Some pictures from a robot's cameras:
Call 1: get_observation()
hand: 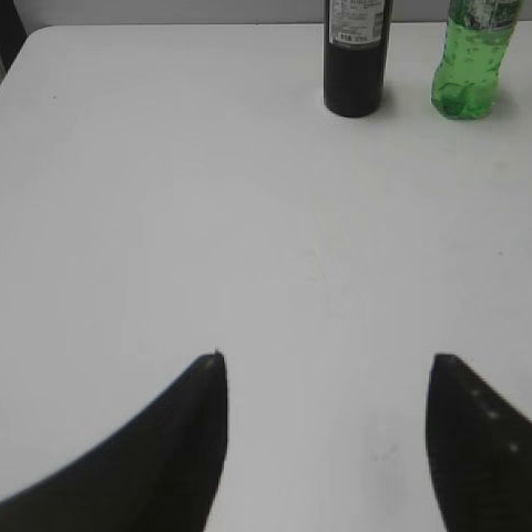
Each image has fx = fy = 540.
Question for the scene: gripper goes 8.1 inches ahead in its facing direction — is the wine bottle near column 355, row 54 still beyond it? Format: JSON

{"answer": true}

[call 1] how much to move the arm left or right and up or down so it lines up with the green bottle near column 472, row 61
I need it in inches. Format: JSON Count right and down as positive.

{"right_in": 5.4, "down_in": -2.0}

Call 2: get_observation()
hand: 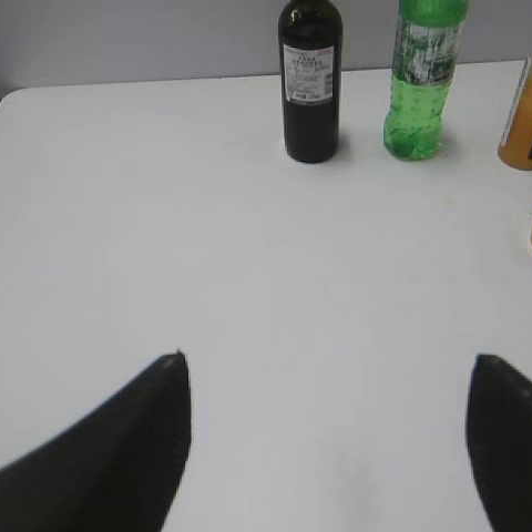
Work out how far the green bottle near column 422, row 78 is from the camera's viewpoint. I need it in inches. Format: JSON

{"answer_in": 20.1}

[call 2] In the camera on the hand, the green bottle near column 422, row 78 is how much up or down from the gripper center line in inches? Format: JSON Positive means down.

{"down_in": -1.4}

